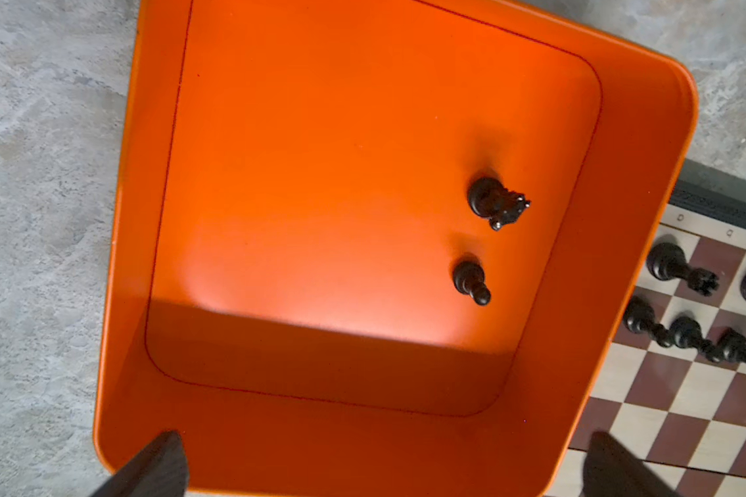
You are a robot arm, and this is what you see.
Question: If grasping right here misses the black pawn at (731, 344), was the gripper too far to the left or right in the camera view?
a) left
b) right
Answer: a

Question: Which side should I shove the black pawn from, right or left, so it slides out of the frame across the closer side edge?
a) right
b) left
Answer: b

